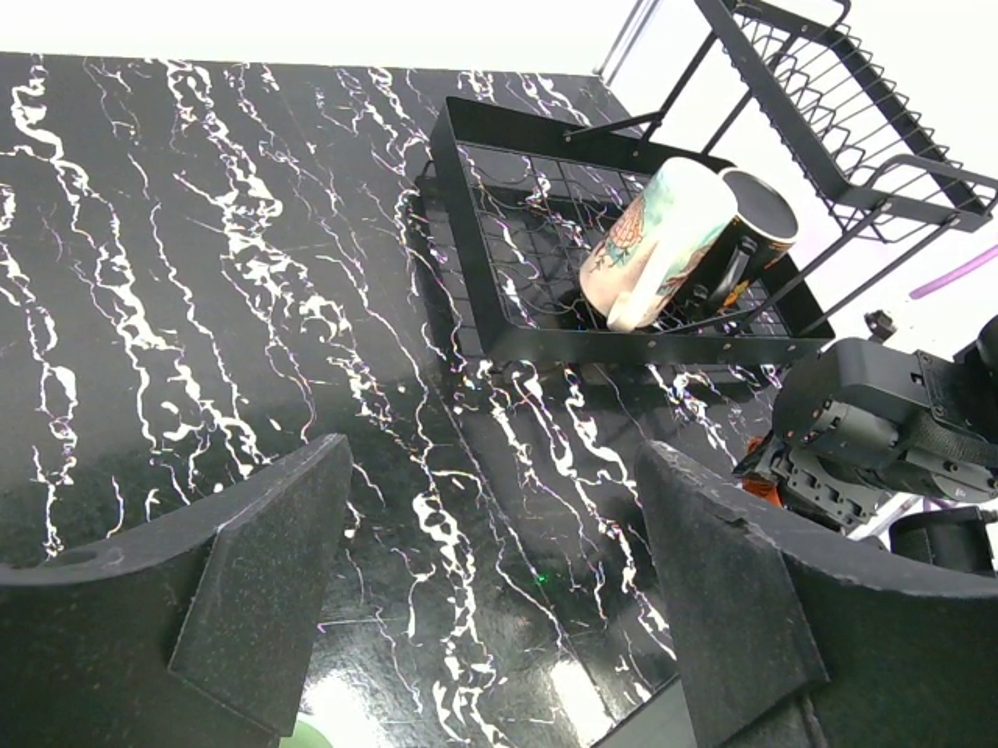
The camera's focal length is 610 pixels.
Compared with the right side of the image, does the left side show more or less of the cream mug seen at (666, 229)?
Less.
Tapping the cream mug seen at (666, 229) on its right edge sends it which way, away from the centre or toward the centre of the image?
Toward the centre.
